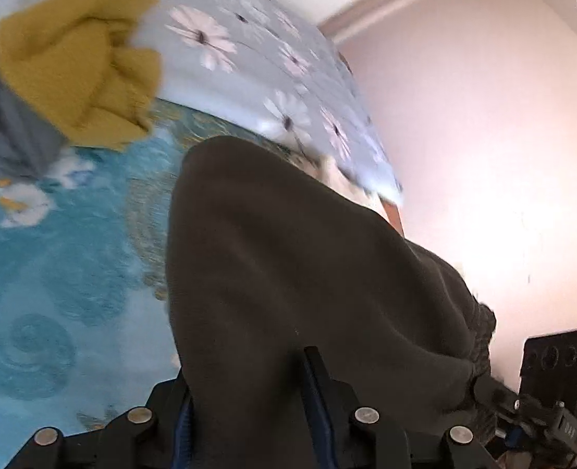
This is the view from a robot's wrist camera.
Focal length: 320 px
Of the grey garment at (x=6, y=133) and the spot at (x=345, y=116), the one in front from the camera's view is the grey garment at (x=6, y=133).
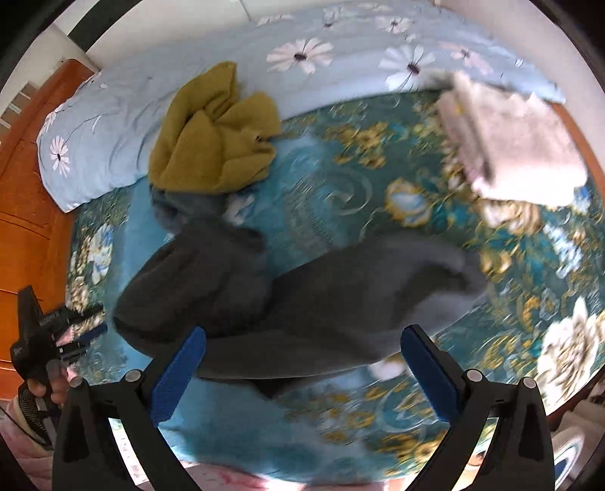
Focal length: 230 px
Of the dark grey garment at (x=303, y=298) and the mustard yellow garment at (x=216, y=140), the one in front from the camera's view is the dark grey garment.
